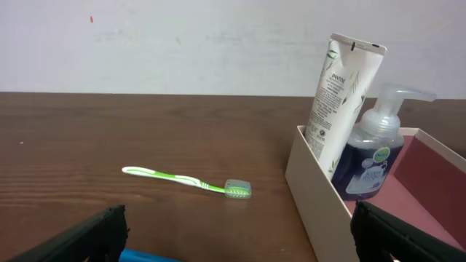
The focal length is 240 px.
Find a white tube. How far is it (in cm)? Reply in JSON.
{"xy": [354, 55], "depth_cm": 23.6}
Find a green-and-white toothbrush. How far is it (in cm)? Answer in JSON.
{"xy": [237, 190], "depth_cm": 31.9}
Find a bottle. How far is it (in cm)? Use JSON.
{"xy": [376, 141], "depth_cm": 28.2}
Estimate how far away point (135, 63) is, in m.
0.551
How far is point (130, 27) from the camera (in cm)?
50.8
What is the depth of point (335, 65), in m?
0.259
